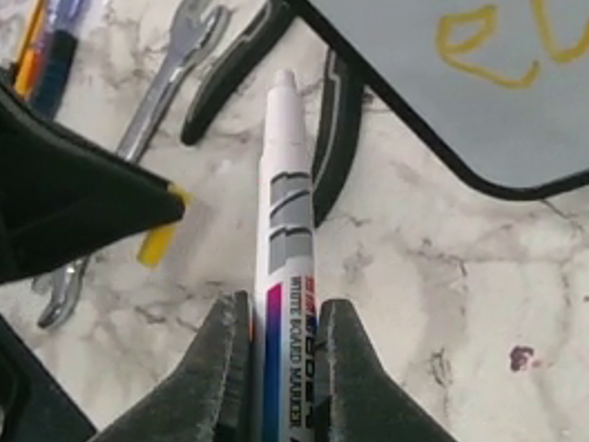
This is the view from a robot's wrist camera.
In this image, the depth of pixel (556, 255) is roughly 28.0 cm.
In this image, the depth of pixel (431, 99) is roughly 25.0 cm.
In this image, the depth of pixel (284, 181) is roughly 15.9 cm.
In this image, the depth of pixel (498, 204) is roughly 30.3 cm.
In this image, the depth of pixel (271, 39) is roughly 42.4 cm.
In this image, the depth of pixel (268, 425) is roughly 11.3 cm.
